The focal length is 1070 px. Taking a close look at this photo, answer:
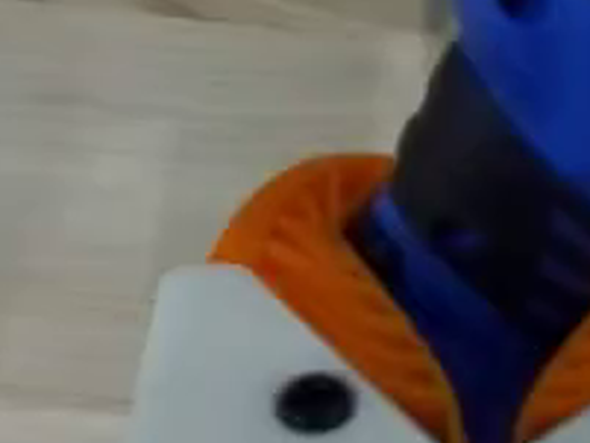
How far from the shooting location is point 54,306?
0.36 meters

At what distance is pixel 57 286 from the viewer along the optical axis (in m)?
0.36

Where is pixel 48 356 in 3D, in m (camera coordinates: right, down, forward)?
(-0.079, 0.043, 0.373)

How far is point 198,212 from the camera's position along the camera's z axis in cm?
34.7

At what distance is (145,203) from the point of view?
34.7 centimetres

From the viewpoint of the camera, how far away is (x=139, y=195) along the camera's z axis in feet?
1.14

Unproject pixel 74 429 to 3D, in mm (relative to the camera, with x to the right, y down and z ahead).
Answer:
(-72, 69, 383)

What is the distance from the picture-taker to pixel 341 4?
314 millimetres

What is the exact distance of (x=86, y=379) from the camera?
375mm

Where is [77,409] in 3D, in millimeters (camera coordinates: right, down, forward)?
(-71, 62, 380)

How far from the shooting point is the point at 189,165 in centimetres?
34.1

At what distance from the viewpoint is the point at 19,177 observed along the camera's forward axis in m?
0.35
